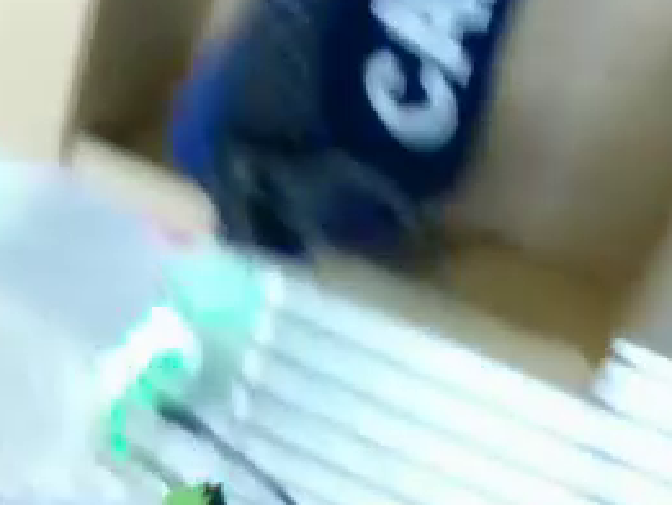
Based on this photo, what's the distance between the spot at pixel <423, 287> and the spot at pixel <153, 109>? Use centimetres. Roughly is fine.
12
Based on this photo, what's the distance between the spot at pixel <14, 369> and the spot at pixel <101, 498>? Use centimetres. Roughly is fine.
24
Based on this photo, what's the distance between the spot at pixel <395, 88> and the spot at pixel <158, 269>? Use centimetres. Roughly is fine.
31
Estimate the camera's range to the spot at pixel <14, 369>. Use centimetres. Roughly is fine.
45
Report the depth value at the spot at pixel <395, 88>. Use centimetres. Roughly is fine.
27
